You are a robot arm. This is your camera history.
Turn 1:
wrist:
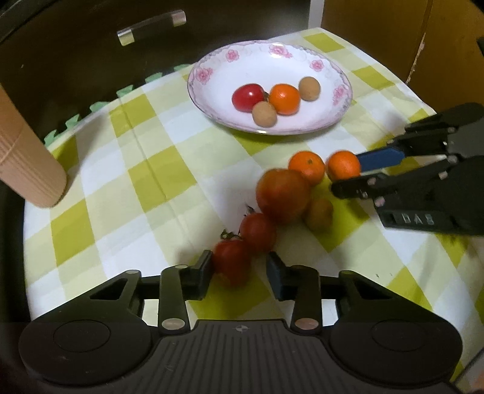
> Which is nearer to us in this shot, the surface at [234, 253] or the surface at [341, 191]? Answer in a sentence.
When the surface at [234, 253] and the surface at [341, 191] are compared by distance to the camera, the closer is the surface at [234, 253].
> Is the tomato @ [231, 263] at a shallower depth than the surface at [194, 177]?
Yes
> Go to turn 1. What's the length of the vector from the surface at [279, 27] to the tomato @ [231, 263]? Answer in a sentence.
The surface at [279, 27] and the tomato @ [231, 263] are 38.2 cm apart.
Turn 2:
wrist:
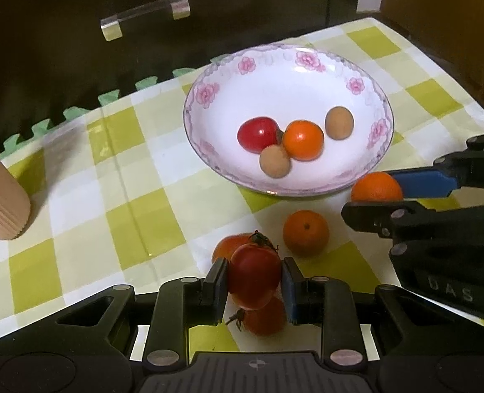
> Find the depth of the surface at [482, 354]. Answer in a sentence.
In camera coordinates, the surface at [482, 354] has a depth of 4.8 cm.
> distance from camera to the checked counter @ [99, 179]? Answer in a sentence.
The camera is separated from the checked counter @ [99, 179] by 26.5 cm.
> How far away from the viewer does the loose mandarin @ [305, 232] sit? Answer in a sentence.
The camera depth at the loose mandarin @ [305, 232] is 20.9 cm.
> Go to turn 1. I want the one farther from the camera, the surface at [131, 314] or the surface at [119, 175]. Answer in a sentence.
For the surface at [131, 314] versus the surface at [119, 175], the deeper object is the surface at [119, 175].
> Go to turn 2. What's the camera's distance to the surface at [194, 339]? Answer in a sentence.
The camera depth at the surface at [194, 339] is 19.4 cm.
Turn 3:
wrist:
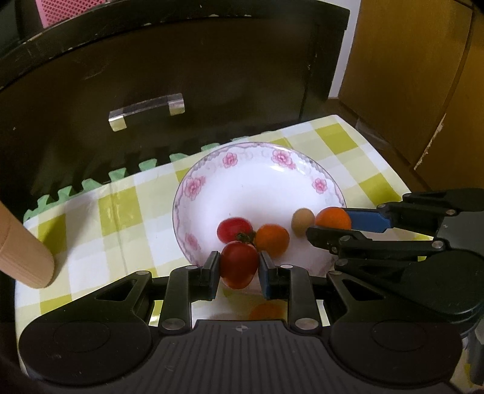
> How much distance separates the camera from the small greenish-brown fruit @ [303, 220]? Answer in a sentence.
The small greenish-brown fruit @ [303, 220] sits 22.4 cm from the camera.
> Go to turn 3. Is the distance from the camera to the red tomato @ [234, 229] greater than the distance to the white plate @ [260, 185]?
No
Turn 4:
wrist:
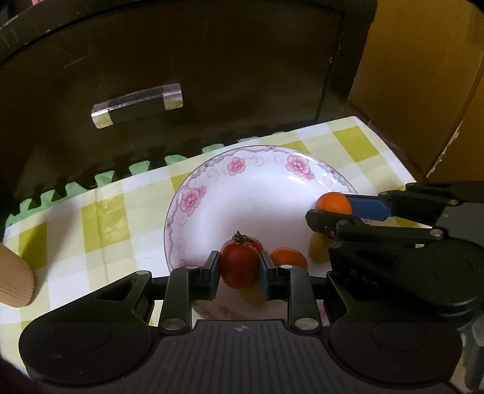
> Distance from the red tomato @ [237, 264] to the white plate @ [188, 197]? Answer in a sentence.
In the real scene, the white plate @ [188, 197] and the red tomato @ [237, 264] are separated by 9.3 cm, point to point.
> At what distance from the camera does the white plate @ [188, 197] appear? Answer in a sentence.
From the lens, the white plate @ [188, 197] is about 19.9 cm away.
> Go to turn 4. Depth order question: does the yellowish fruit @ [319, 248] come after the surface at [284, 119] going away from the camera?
No
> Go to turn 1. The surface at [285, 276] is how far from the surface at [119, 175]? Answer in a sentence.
The 3D distance between the surface at [119, 175] and the surface at [285, 276] comes to 18.9 cm.
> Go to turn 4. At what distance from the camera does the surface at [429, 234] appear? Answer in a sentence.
The camera is separated from the surface at [429, 234] by 8.2 cm.
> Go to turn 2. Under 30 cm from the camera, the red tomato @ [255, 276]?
Yes
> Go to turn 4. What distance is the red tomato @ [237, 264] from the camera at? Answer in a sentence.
The depth of the red tomato @ [237, 264] is 13.0 cm.
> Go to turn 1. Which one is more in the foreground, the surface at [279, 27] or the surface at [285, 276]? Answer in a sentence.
Of the surface at [279, 27] and the surface at [285, 276], the lower depth value goes to the surface at [285, 276].
